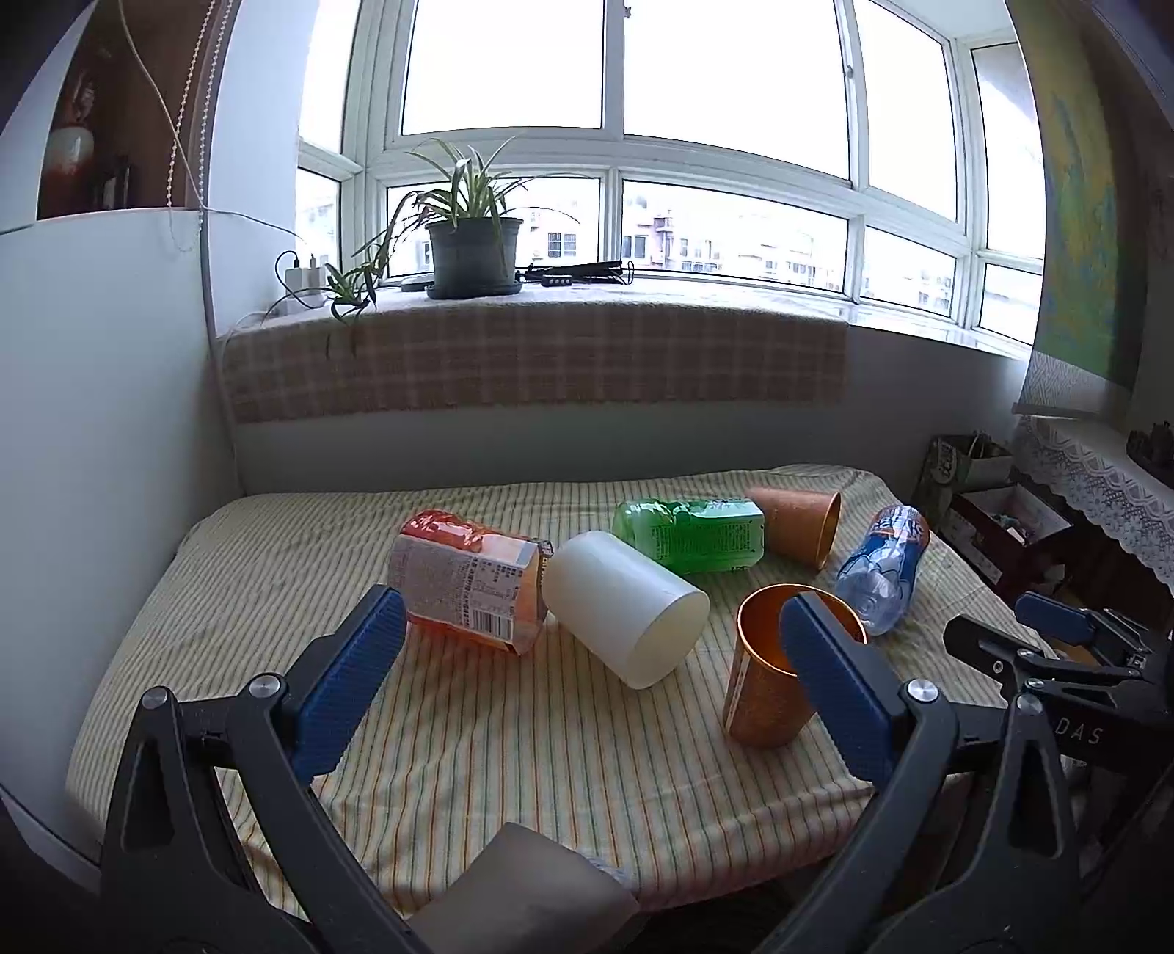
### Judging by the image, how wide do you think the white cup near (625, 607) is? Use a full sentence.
Edge to edge, the white cup near (625, 607) spans 6.7 centimetres.

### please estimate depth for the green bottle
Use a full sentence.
The distance between the lens and the green bottle is 34.2 centimetres.

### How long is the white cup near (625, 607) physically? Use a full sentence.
Judging from the image, the white cup near (625, 607) is about 10.9 centimetres long.

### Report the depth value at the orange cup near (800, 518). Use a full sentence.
From the viewpoint of this photo, the orange cup near (800, 518) is 35.7 centimetres away.

